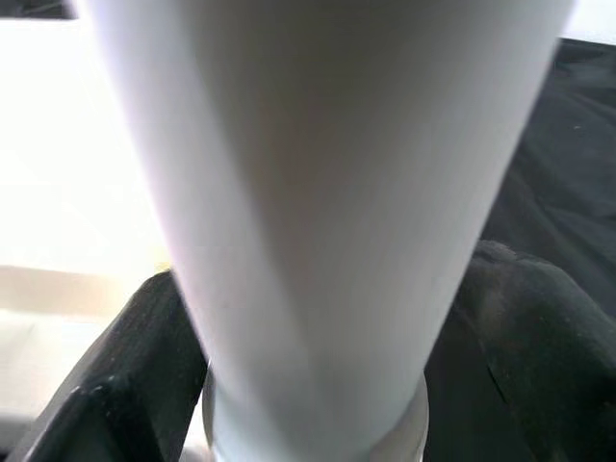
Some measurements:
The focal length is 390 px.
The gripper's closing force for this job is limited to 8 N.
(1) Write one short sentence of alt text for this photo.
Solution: A smooth, pale grey rounded object fills the middle of a close-up view between two dark gripper fingers.
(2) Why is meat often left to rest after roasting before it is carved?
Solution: Resting helps the meat keep more of its juices when it is cut.
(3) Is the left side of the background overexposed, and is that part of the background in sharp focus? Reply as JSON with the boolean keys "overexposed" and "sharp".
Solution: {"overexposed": true, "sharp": false}
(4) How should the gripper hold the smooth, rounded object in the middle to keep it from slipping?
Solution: Grip both sides evenly and firmly.
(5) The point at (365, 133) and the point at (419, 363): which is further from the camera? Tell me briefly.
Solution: The point at (419, 363) is farther.
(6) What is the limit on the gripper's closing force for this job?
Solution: The closing force is limited to 8 N.
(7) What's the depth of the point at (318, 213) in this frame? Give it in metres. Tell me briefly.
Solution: Around 0.050 metres.
